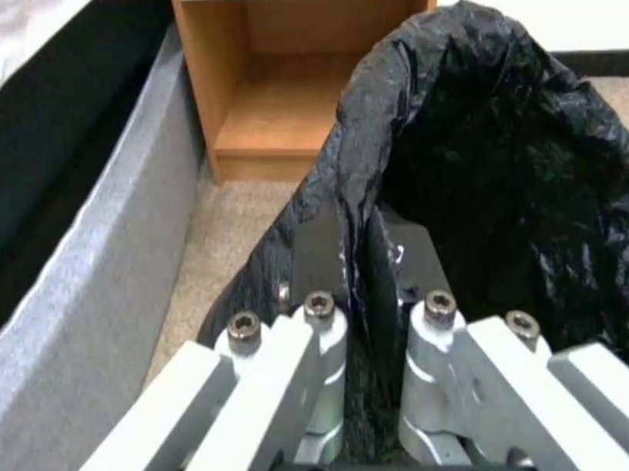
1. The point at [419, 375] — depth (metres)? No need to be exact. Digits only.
0.09
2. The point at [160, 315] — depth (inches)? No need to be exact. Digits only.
22
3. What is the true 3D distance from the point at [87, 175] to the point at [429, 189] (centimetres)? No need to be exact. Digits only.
45
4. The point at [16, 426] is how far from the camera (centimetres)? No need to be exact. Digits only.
34
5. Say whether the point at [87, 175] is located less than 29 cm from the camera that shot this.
No.
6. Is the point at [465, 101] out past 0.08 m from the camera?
Yes.
